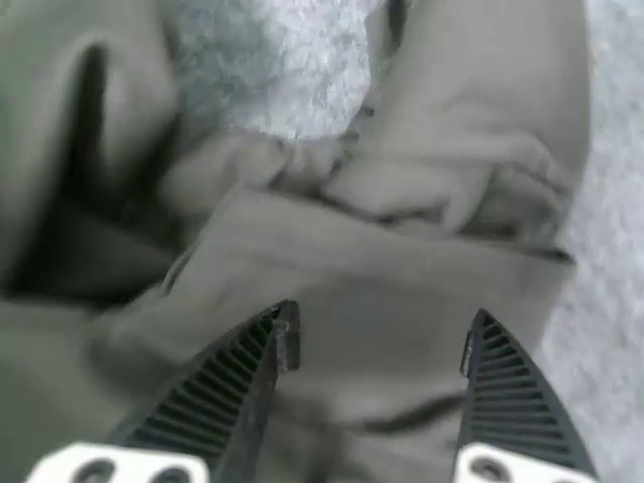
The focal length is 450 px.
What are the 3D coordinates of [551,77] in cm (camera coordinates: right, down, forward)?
(6.9, -5.1, 14.3)

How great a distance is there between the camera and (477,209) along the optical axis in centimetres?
14.2

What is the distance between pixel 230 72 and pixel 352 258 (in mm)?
68

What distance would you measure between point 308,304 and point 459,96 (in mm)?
78

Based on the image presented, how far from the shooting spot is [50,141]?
10.6 centimetres

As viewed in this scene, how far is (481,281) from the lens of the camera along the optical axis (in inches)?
5.67

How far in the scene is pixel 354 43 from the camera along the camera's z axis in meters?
0.139

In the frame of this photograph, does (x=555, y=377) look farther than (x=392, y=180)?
Yes

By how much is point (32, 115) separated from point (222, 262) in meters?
0.058

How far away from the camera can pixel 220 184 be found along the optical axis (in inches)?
5.76

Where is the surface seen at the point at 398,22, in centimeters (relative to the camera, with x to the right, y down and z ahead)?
(2.0, -6.7, 13.9)

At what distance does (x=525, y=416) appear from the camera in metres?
0.086

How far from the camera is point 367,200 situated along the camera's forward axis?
0.138m

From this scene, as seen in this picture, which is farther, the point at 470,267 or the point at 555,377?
the point at 555,377

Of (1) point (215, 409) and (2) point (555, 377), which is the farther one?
(2) point (555, 377)

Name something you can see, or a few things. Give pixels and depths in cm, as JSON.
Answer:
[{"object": "dark green shirt", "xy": [403, 273], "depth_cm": 14.0}]

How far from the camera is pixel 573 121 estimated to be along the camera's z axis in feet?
0.483

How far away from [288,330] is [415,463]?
0.084 meters
